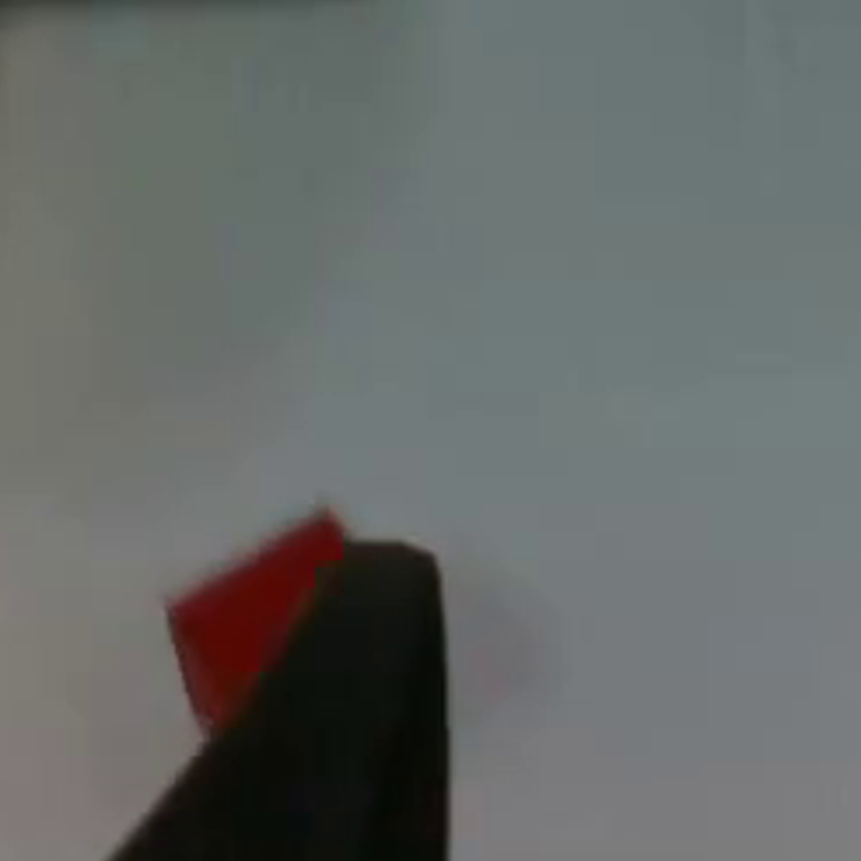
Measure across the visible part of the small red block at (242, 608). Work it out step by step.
Physical span ≈ 5.1 cm
Opposite edges: (187, 676), (322, 511)
Span in the image = √((322 − 187)² + (676 − 511)²) = 213 px
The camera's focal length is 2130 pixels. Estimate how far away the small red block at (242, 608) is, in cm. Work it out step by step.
Depth = focal length × physical span ÷ span in the image = 2130 × 5.1 ÷ 213 = 51.0 cm
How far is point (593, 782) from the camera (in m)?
0.524
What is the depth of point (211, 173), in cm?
70.9
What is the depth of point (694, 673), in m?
0.547
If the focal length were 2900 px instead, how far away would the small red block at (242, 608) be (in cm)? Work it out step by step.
Depth = focal length × physical span ÷ span in the image = 2900 × 5.1 ÷ 213 = 69.4 cm
